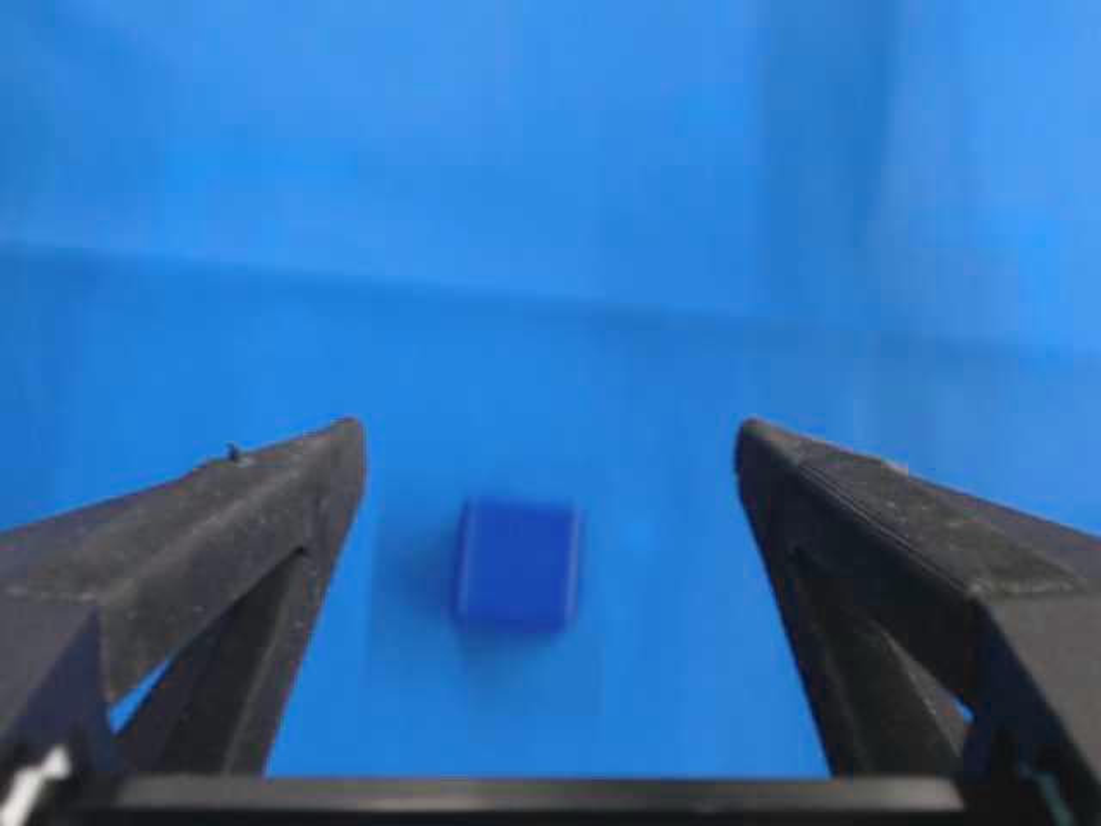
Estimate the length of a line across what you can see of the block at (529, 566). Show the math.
True size ≈ 3.8 cm
Edge pixels: (455, 563), (577, 569)
Size in the image = √((577 − 455)² + (569 − 563)²) = 122 px
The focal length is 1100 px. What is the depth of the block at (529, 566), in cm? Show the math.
Depth = focal length × true size ÷ size in the image = 1100 × 3.8 ÷ 122 = 34.3 cm
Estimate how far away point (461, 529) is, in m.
0.351
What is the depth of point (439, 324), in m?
0.408
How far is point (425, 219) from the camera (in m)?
0.420
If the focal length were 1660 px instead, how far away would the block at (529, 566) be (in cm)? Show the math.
Depth = focal length × true size ÷ size in the image = 1660 × 3.8 ÷ 122 = 51.7 cm
